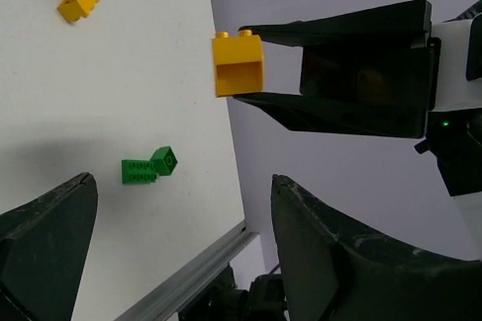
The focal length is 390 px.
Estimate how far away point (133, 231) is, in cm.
51.5
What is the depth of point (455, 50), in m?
0.257
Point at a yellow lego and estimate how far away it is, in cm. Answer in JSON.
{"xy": [238, 55], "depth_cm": 25.4}
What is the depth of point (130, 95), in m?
0.548
